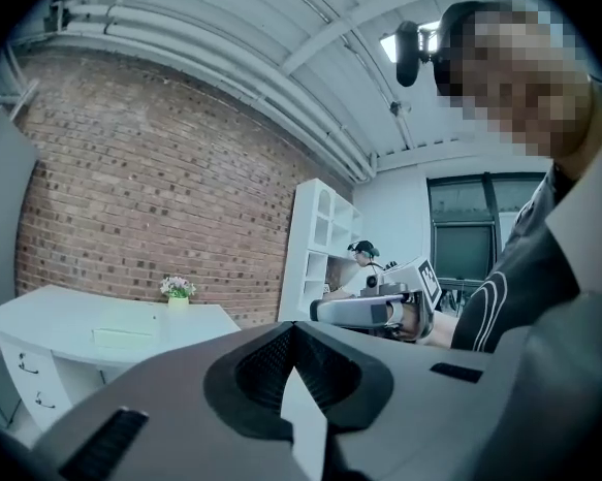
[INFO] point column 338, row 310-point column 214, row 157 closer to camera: point column 338, row 310
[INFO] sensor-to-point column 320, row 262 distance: 57.2 inches
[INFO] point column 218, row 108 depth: 40.0 inches
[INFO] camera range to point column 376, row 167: 87.3 inches
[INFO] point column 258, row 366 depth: 2.6 inches
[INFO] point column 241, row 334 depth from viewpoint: 3.4 inches
